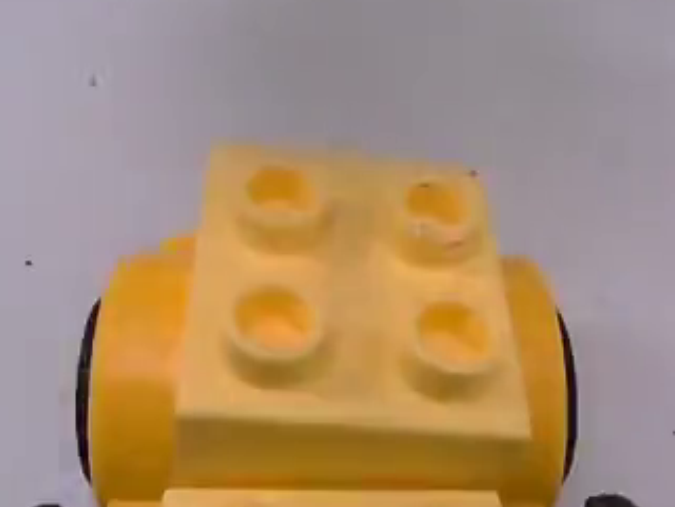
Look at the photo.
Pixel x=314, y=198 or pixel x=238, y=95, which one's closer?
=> It's pixel x=314, y=198.
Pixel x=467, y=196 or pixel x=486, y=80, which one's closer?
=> It's pixel x=467, y=196.
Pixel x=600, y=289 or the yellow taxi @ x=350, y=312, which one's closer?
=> It's the yellow taxi @ x=350, y=312.
